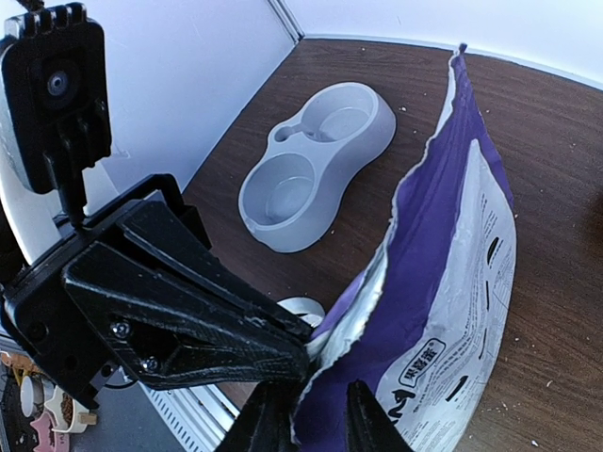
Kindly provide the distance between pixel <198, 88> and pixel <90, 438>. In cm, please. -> 82.3 cm
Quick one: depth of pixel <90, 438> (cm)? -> 47.8 cm
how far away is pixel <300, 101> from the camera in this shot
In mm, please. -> 608 mm
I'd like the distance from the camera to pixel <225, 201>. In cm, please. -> 57.8 cm
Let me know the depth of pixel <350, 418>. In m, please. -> 0.069 m
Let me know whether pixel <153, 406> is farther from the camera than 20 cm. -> Yes
